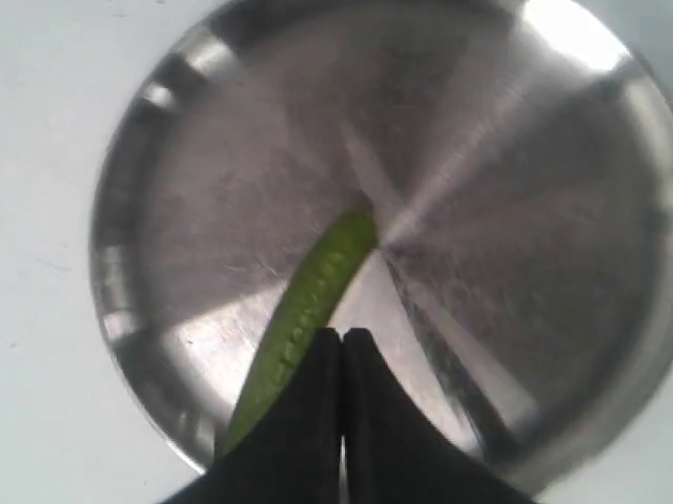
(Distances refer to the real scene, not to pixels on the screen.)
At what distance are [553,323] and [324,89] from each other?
0.15 meters

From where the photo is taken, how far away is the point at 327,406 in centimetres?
8.4

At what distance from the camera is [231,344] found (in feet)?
0.81

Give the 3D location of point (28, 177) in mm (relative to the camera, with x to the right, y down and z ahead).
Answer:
(-155, -26, 264)

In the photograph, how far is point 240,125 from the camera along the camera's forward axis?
237 millimetres

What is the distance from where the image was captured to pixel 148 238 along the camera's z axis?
9.57 inches

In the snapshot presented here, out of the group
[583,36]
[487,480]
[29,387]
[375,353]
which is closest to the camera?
[487,480]

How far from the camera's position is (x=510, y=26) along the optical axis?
0.728 feet

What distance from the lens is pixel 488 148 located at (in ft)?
0.76

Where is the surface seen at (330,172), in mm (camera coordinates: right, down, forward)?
(-2, -26, 235)

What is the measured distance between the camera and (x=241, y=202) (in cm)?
23.9

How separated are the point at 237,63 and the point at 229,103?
18 mm

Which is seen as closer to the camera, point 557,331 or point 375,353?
point 375,353

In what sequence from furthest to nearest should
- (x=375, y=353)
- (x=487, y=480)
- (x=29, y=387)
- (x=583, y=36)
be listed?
(x=29, y=387) > (x=583, y=36) > (x=375, y=353) > (x=487, y=480)

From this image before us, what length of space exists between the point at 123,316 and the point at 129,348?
0.02 metres

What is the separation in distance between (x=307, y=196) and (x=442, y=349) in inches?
3.66

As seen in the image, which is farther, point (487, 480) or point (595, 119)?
point (595, 119)

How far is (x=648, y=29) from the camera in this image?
0.22 metres

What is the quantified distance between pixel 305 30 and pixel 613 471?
0.796 ft

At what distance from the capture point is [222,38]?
0.771 feet

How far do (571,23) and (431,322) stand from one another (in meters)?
0.14

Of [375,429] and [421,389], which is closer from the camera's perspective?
[375,429]

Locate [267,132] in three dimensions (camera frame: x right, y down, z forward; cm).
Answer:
(-3.1, -4.4, 23.6)
